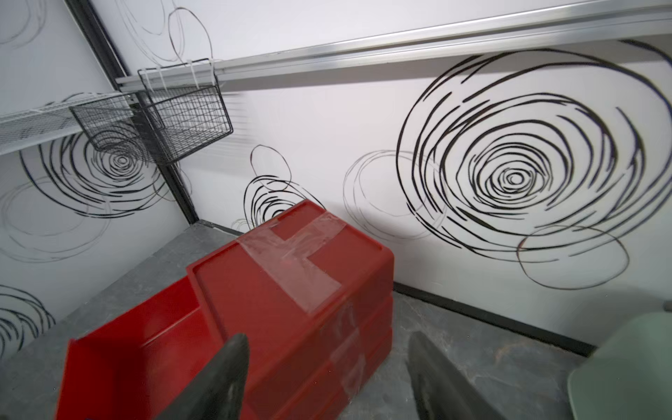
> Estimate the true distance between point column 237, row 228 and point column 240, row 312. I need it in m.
0.564
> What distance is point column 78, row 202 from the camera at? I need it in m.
0.606
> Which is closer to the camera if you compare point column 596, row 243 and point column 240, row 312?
point column 240, row 312
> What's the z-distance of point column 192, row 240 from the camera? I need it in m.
0.734
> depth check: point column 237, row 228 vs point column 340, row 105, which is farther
point column 237, row 228
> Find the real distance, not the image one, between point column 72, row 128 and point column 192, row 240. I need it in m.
0.365
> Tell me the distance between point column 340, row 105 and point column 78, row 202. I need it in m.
0.711
